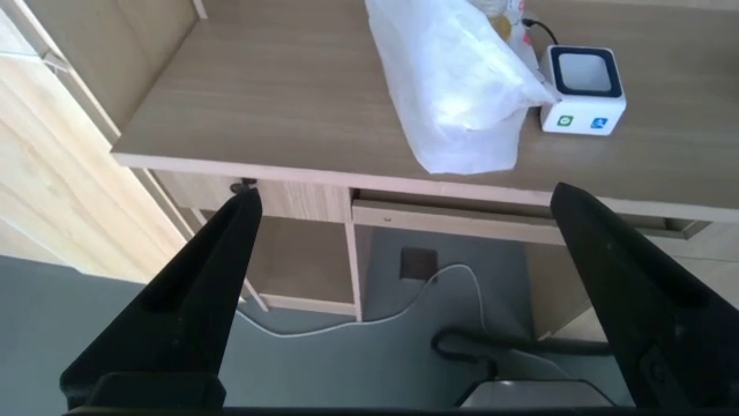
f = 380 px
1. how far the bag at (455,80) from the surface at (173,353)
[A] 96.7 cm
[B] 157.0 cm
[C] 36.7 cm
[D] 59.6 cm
[C] 36.7 cm
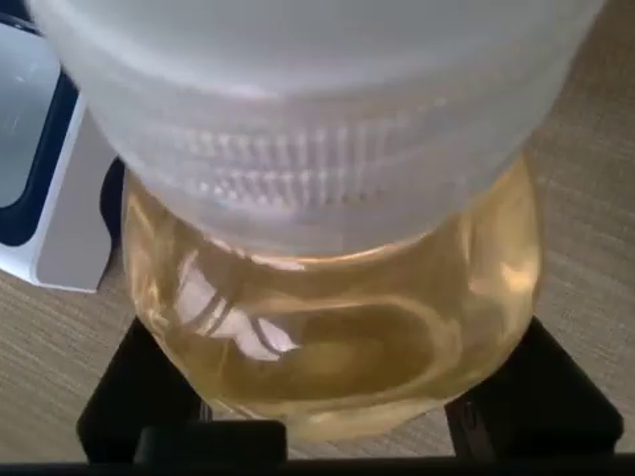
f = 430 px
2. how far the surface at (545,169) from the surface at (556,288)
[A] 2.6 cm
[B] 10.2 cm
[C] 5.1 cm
[C] 5.1 cm
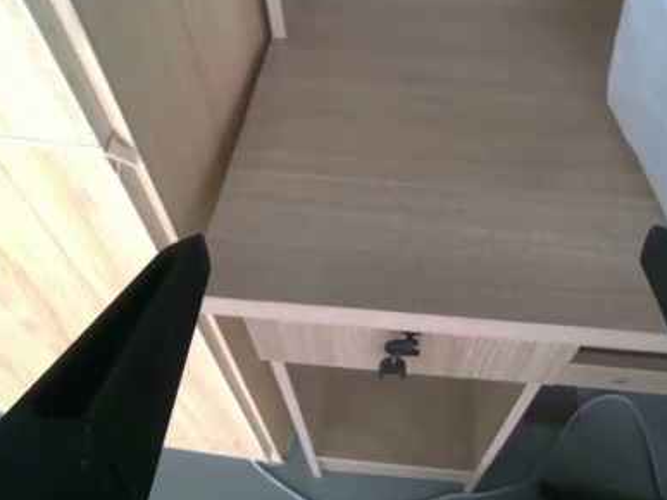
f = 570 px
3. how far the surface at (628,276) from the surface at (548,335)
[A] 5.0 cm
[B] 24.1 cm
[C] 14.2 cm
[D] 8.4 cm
[D] 8.4 cm
